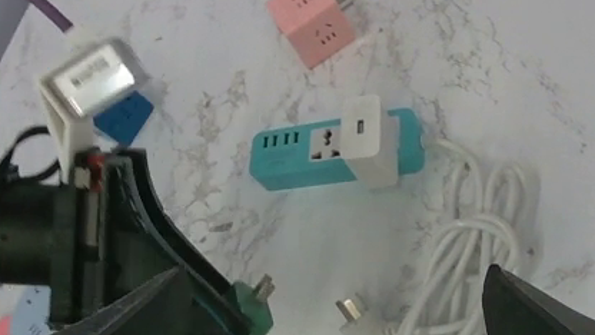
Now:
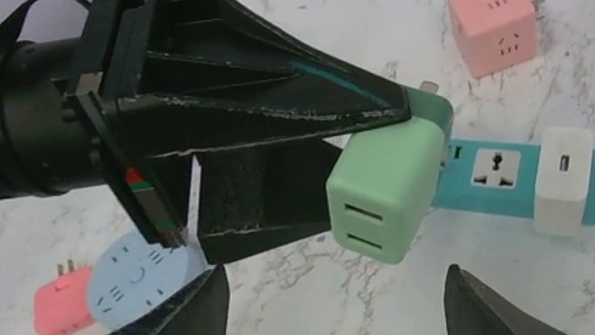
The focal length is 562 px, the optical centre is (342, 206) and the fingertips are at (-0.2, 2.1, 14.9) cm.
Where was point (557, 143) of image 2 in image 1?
[352, 111]
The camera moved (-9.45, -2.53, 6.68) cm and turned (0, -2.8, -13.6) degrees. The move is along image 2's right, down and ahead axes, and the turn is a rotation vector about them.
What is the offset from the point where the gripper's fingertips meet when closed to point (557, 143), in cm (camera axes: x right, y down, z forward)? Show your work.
Same point in image 1: (352, 111)
Lens distortion: small
Without the rotation = (352, 111) rotated by (0, 2.8, 13.6) degrees = (401, 119)
Shift in x = 401 − 557 = -156 px
Pixels from centre = 401 − 342 = 59 px
Depth = (focal length × move right − pixels from centre × move ahead) / shift = (562 × (-9.45) − 59 × 6.68) / (-156) = (-5310.9 − 394.12) / (-156) = -5705.02 / (-156) = 36.6 cm
Right of the camera = (x − centre x) × depth / focal length = (557 − 342) × 36.6 / 562 = 14.0 cm
Down from the camera = (y − centre y) × depth / focal length = (143 − 206) × 36.6 / 562 = -4.1 cm
Offset = (right, down, depth) − fingertips = (14.0, -4.1, 36.6) − (-0.2, 2.1, 14.9) = (14.2, -6.2, 21.7) cm
Between the fingers? no
